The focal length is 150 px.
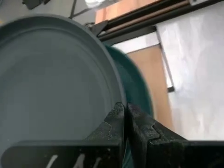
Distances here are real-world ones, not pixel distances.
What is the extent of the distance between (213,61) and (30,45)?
29.4 cm

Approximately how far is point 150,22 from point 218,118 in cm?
25.5

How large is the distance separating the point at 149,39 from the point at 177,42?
2.49 inches

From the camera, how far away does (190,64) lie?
292 millimetres

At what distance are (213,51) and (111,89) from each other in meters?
0.257

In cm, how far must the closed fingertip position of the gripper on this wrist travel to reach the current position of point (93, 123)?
3.2

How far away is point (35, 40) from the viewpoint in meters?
0.151

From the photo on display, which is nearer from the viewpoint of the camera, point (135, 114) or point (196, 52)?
point (135, 114)

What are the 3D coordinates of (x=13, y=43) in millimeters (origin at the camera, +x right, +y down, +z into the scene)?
(-104, -43, 158)

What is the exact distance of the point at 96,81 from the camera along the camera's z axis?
129 mm

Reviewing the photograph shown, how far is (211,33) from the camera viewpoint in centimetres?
29.6

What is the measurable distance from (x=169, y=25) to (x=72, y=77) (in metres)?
0.301

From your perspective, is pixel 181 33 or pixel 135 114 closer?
pixel 135 114

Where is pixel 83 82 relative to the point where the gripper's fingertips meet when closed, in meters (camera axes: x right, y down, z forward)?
(-0.036, -0.021, 0.024)

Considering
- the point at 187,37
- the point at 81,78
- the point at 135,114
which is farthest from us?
the point at 187,37

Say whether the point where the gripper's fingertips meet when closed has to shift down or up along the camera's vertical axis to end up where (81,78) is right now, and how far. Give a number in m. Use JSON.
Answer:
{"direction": "up", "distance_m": 0.025}

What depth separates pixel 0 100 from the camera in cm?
16.0

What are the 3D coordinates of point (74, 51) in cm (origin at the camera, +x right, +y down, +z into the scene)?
(-3.5, -3.0, 13.8)

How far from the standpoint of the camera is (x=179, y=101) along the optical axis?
274 millimetres

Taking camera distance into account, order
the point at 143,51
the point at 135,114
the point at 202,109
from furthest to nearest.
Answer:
the point at 202,109
the point at 143,51
the point at 135,114

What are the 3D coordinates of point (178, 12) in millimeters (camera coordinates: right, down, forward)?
(154, -163, 345)

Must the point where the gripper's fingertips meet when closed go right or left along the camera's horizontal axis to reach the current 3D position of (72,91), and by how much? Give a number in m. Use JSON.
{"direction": "left", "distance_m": 0.046}

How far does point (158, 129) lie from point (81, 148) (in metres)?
0.042

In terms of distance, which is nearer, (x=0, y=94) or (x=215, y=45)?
(x=0, y=94)

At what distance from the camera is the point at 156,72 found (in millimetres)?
159

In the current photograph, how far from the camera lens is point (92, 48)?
0.424ft

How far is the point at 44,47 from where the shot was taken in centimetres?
14.8
